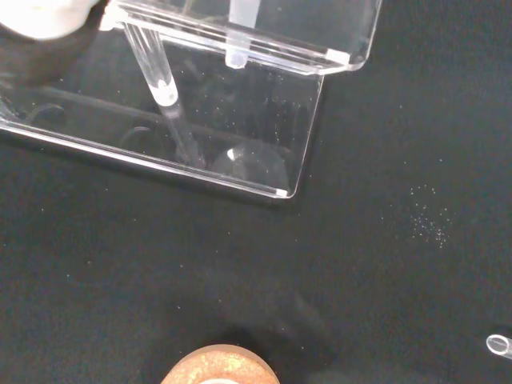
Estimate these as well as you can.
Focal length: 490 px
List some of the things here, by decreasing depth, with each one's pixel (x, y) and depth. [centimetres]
- orange round object: [222, 364], 27.4 cm
- clear test tube: [146, 44], 25.1 cm

